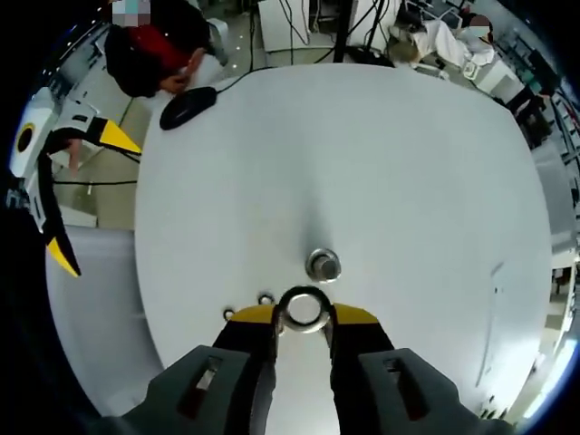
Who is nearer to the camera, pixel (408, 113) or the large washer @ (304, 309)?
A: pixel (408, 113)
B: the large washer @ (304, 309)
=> B: the large washer @ (304, 309)
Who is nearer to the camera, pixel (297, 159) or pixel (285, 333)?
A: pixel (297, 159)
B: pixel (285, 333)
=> B: pixel (285, 333)
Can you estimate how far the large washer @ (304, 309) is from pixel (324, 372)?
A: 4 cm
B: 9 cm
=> B: 9 cm
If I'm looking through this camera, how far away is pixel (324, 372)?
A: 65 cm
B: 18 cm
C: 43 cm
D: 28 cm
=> B: 18 cm
